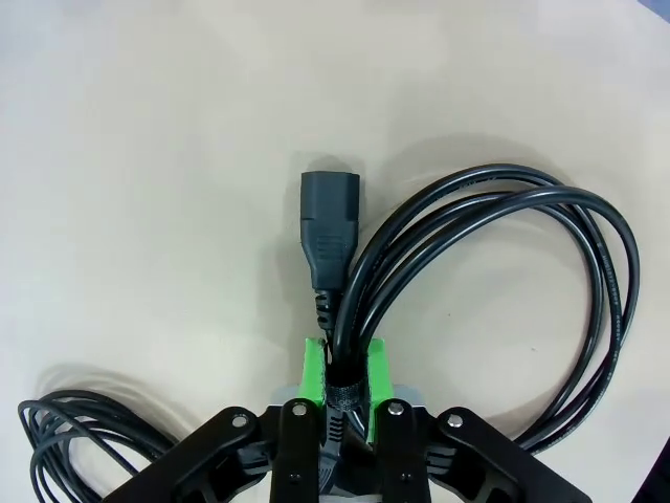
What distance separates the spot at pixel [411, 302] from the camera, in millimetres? 163 mm
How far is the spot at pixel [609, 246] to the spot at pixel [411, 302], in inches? 4.3 in
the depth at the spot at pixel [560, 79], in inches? 5.4 in
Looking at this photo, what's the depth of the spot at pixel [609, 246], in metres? 0.158 m
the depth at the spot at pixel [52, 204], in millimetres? 149 mm
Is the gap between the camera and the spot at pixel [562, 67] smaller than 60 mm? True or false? false
